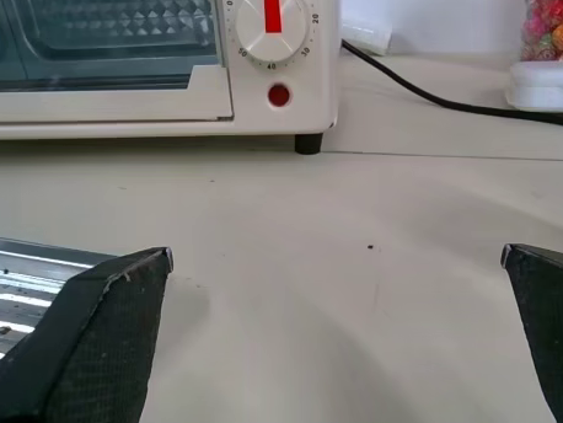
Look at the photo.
> Judging from the image, how far is pixel (250, 225) from pixel (202, 392) in cm? Reply in plain English.
~10.4 cm
> Tell me the distance from the camera to pixel (202, 392). Answer in cm. Reply in plain English.
13.5 cm or so.
> Can you tell how far pixel (154, 253) is from the camera in cm? Reply in plain English.
9.1 cm from the camera.
> I'm trying to figure out if pixel (250, 225) or pixel (213, 358) is closer to the camera. Which? Reply in plain English.
Closer: pixel (213, 358)
> Would you say pixel (94, 365) or pixel (451, 197) is farther from the camera? Reply in plain English.
Pixel (451, 197) is further away.
